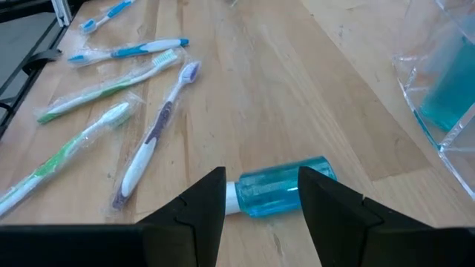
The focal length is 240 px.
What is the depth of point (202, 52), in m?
0.325
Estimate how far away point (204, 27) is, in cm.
36.8
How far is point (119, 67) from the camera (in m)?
0.338
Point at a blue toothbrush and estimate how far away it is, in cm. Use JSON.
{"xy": [90, 26], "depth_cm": 42.5}
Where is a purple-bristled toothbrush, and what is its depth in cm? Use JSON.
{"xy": [187, 77], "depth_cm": 28.1}
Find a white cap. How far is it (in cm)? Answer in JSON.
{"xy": [233, 208], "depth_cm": 17.0}
